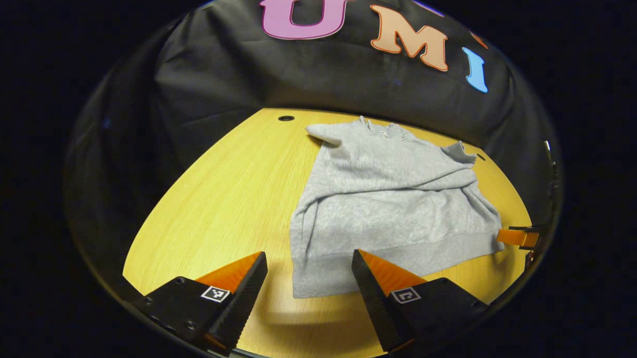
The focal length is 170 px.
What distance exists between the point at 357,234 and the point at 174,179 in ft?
2.39

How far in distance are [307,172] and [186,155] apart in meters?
0.60

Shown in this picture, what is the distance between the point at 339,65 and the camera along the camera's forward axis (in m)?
0.41

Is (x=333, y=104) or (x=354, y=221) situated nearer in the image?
(x=354, y=221)

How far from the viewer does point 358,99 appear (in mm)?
492

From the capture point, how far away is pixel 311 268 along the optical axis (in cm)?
15.0

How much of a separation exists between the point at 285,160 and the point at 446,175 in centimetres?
35.3

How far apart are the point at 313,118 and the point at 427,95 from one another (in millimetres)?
418

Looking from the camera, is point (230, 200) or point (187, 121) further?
point (187, 121)

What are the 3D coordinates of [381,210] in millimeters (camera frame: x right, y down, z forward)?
(88, 49, 217)

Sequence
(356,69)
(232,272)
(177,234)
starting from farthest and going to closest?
(356,69), (177,234), (232,272)

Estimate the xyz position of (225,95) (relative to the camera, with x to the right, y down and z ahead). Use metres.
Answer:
(-0.330, -0.347, 0.464)

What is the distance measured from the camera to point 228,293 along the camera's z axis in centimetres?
6.0

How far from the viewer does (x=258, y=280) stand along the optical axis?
101mm

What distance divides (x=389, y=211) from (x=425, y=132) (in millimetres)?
492

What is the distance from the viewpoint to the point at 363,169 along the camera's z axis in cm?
26.1

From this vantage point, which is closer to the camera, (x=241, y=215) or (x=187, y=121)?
(x=241, y=215)

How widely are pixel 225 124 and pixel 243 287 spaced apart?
63.1cm

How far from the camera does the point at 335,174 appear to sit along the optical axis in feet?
0.85

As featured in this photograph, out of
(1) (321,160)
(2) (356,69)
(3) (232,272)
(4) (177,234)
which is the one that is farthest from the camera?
(2) (356,69)

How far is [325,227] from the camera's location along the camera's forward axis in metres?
0.19

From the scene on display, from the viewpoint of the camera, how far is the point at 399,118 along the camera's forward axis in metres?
0.52

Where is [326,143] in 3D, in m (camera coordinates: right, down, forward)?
(0.016, -0.085, 0.346)
